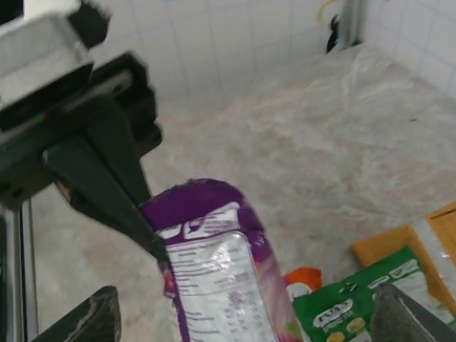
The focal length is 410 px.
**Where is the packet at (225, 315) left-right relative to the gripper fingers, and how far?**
0.3in to the left

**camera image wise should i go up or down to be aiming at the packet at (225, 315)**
down

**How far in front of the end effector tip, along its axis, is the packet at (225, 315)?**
2.0in

